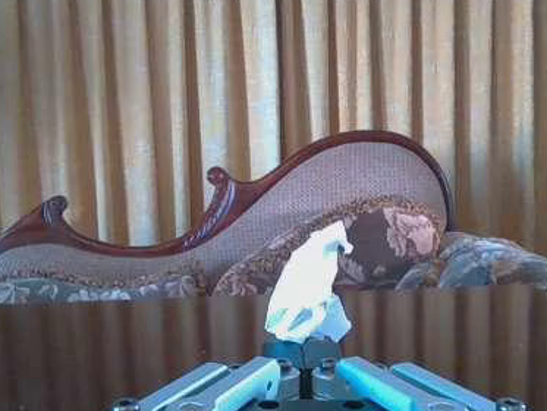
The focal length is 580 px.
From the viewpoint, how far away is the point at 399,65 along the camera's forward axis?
2529 millimetres

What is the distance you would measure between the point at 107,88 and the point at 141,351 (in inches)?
81.84

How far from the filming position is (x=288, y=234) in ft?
5.914

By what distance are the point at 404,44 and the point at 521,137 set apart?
66.4 cm

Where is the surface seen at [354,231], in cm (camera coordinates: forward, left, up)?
(171.7, -24.0, -7.7)

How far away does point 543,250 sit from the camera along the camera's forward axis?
8.475ft

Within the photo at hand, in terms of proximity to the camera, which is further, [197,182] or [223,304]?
[197,182]

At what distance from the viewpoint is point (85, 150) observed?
2503mm

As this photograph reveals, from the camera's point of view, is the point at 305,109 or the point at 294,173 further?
the point at 305,109

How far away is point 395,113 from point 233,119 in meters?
0.712

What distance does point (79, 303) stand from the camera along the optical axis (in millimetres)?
780

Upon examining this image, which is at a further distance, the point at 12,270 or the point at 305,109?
the point at 305,109

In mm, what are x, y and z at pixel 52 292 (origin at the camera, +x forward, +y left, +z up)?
(1721, 670, -264)

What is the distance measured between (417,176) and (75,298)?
1.172m

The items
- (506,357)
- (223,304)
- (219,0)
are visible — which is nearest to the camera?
(506,357)

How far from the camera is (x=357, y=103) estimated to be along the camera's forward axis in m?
2.536

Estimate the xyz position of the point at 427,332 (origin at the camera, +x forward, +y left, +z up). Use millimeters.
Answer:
(625, -168, -139)

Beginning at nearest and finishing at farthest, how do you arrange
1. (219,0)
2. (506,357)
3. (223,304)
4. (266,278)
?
(506,357) → (223,304) → (266,278) → (219,0)

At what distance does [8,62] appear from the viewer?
8.042 ft

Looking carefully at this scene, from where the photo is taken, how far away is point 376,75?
2.551 metres

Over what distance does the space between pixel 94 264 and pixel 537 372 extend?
163.8cm

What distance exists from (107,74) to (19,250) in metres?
0.908

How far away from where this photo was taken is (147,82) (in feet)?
8.091
